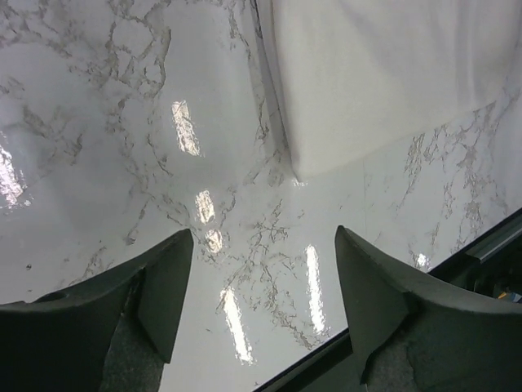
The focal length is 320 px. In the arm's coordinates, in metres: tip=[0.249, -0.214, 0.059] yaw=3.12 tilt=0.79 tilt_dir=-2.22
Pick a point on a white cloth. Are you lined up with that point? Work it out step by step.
White cloth: pixel (370, 73)
Going straight down, the gripper lands at: (218, 209)
Error right in the picture ≈ 0.103 m
Error up in the picture ≈ 0.080 m
Picture right, in the arm's axes = (cos(yaw), sin(yaw)) = (cos(3.12), sin(3.12)) = (-1.000, 0.022)
Picture up, in the arm's axes = (-sin(yaw), cos(yaw)) = (-0.022, -1.000)
Move = error right × picture right + error up × picture up = 0.103 × (-1.000, 0.022) + 0.080 × (-0.022, -1.000) = (-0.105, -0.078) m
Goal = tip + move = (0.249, -0.214) + (-0.105, -0.078) = (0.144, -0.292) m
Length of the move = √((-0.105)² + (-0.078)²) = 0.131 m
Lined up (within 0.02 m)? 0.131 ≥ 0.02, so no
